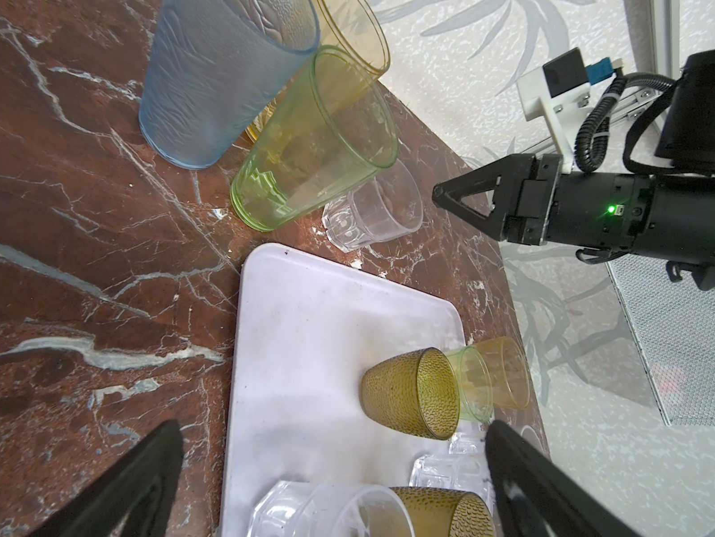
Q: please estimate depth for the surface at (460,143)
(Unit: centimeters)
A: Approximately 80.2 centimeters
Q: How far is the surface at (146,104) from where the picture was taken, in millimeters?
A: Approximately 204 millimeters
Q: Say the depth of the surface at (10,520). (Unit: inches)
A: Approximately 5.2 inches
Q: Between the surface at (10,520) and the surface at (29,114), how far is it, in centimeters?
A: Approximately 21.4 centimeters
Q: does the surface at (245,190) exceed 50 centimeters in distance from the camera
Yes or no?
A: No
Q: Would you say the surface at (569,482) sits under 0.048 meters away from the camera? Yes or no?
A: No
